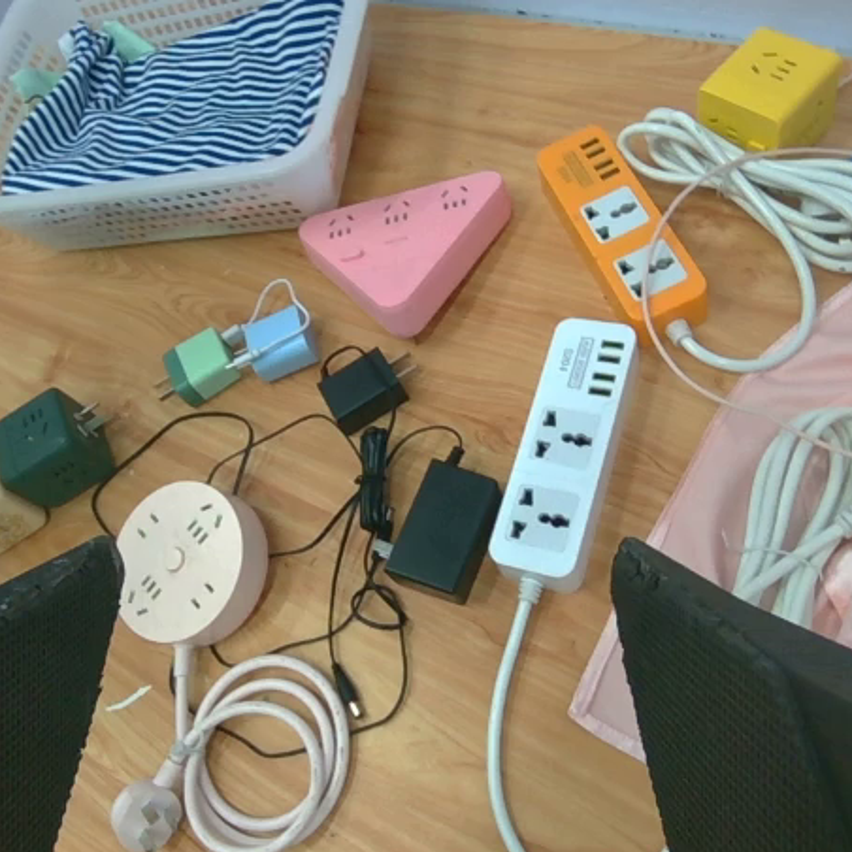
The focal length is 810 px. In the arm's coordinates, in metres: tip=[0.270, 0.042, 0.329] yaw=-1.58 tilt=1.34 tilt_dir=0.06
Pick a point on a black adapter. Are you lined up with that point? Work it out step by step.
Black adapter: at (442, 547)
Spot straight below the gripper: (554, 751)
Gap right in the picture ≈ -0.050 m
Gap up in the picture ≈ 0.106 m
Picture right, in the arm's axes = (cos(yaw), sin(yaw)) = (cos(-1.58), sin(-1.58)) = (-0.009, -1.000)
Picture up, in the arm's axes = (-sin(yaw), cos(yaw)) = (1.000, -0.009)
Move = gap right × picture right + gap up × picture up = -0.050 × (-0.009, -1.000) + 0.106 × (1.000, -0.009) = (0.106, 0.049) m
Target = tip + move = (0.270, 0.042) + (0.106, 0.049) = (0.376, 0.091) m
Length of the move = √(0.106² + 0.049²) = 0.117 m
Lined up (within 0.02 m)? 0.117 ≥ 0.02, so no
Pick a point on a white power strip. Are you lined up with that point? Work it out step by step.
White power strip: at (553, 504)
Spot straight below the gripper: (554, 751)
Gap right in the picture ≈ 0.013 m
Gap up in the picture ≈ 0.124 m
Picture right, in the arm's axes = (cos(yaw), sin(yaw)) = (cos(-1.58), sin(-1.58)) = (-0.009, -1.000)
Picture up, in the arm's axes = (-sin(yaw), cos(yaw)) = (1.000, -0.009)
Move = gap right × picture right + gap up × picture up = 0.013 × (-0.009, -1.000) + 0.124 × (1.000, -0.009) = (0.124, -0.014) m
Target = tip + move = (0.270, 0.042) + (0.124, -0.014) = (0.394, 0.028) m
Length of the move = √(0.124² + (-0.014)²) = 0.125 m
Lined up (within 0.02 m)? 0.125 ≥ 0.02, so no
